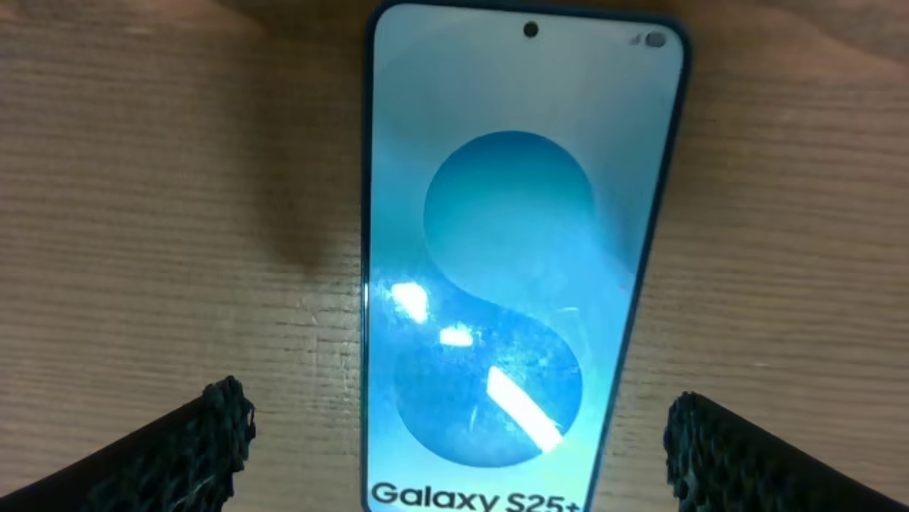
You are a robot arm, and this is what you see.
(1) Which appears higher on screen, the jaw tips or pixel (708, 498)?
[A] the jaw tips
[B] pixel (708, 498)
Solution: A
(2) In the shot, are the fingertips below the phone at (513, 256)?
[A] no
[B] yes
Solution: B
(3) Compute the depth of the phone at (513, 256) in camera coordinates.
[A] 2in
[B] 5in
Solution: B
